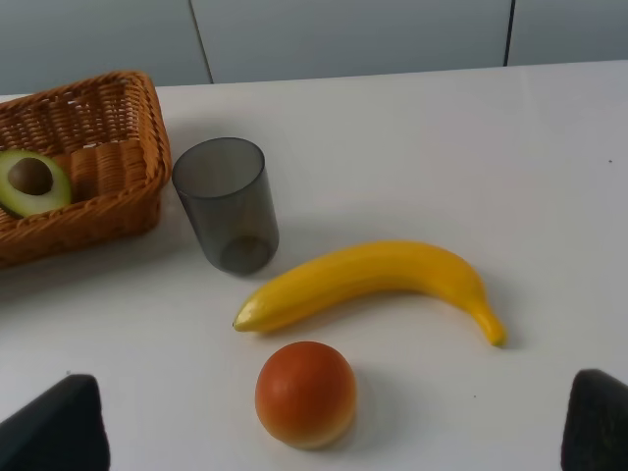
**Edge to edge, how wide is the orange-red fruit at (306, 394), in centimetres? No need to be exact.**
6 centimetres

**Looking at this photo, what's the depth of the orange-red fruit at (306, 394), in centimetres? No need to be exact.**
36 centimetres

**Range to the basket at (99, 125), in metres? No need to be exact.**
0.61 metres

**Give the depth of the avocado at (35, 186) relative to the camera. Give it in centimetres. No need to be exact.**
53 centimetres

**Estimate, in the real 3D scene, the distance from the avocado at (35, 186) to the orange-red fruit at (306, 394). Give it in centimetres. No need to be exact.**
33 centimetres

